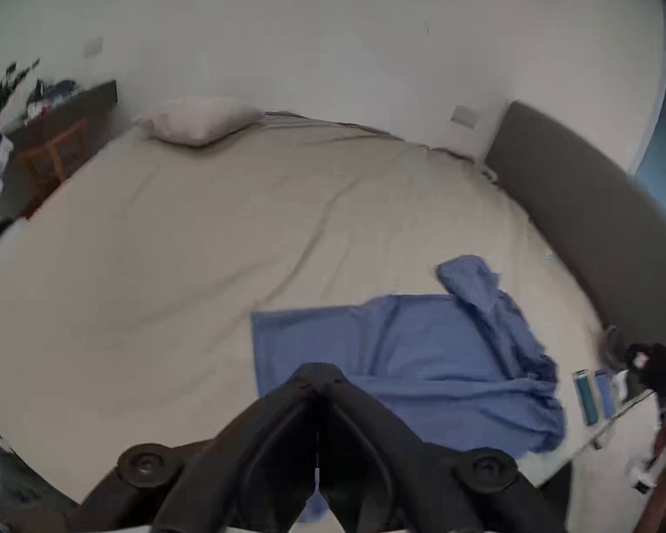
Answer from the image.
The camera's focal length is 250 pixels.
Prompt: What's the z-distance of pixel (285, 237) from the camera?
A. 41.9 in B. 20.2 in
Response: B

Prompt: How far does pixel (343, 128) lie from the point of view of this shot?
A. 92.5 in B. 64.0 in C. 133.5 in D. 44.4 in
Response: D

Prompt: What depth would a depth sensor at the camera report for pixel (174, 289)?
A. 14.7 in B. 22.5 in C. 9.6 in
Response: A

